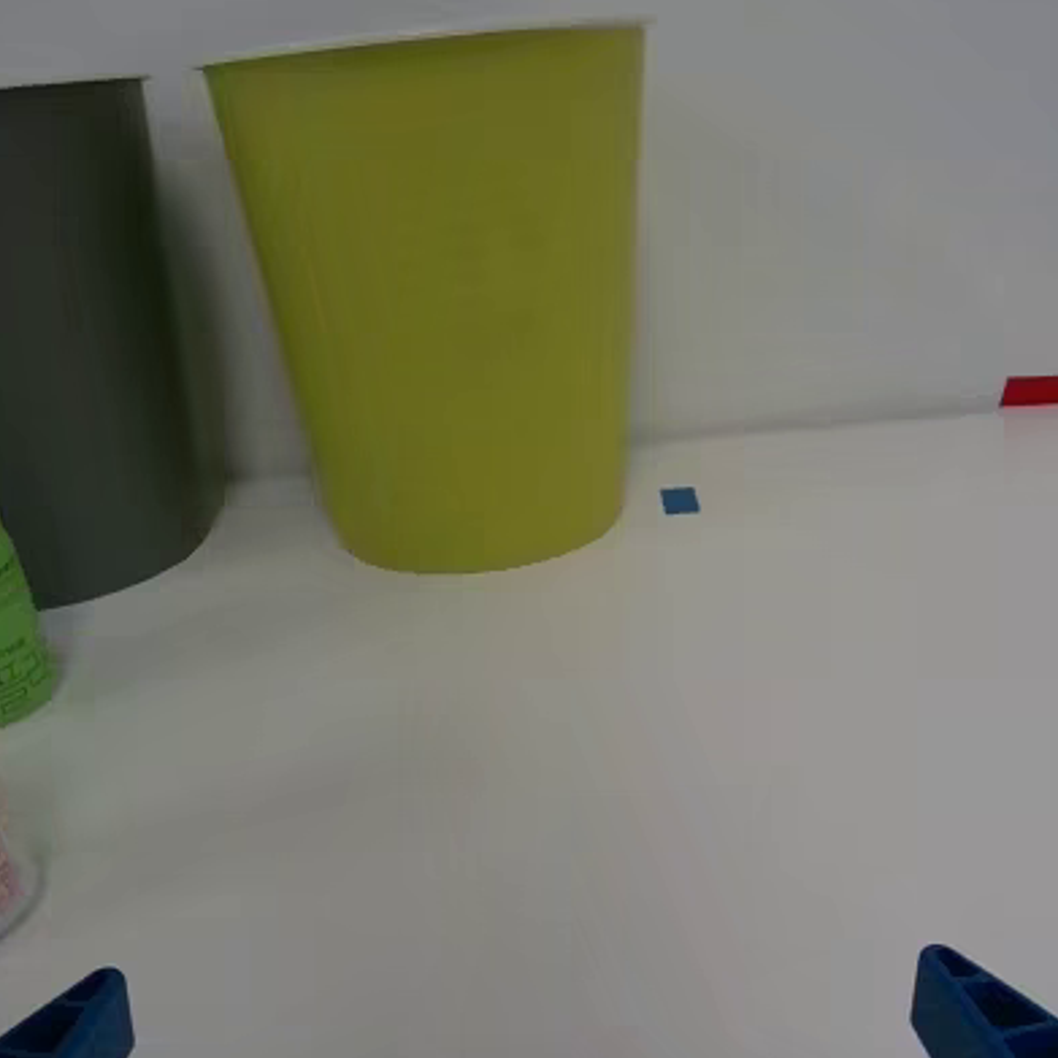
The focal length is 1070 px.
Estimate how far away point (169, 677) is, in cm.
46.4
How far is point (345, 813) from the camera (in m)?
0.366
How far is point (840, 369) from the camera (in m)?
0.673
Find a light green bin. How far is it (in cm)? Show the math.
Pixel: (447, 280)
Endpoints: (423, 38), (480, 568)
Size in pixels = √((480 - 423)² + (568 - 38)²) = 533 px
Actual size ≈ 22.7 cm
Depth = focal length × actual size / size in pixels = 1070 × 22.7 / 533 = 45.6 cm
